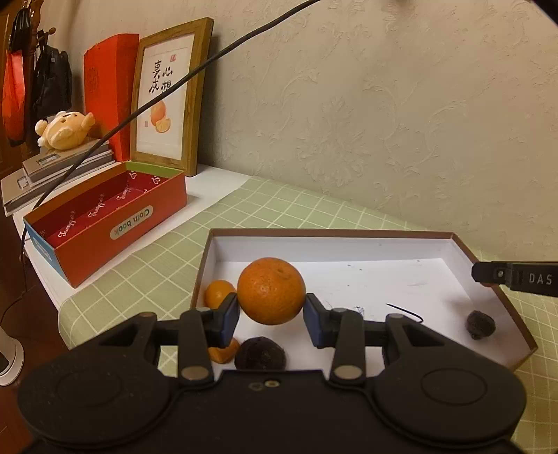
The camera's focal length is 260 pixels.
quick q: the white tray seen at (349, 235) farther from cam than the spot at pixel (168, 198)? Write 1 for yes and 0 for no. 0
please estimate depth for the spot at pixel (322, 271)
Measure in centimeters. Around 29.5 cm.
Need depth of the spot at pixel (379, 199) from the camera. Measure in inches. Around 17.2 in.
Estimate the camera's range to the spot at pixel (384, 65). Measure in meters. Around 0.320 m.
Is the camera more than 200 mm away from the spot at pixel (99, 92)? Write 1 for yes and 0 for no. 1
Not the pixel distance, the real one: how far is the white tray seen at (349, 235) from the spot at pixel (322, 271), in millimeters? Around 53 mm.
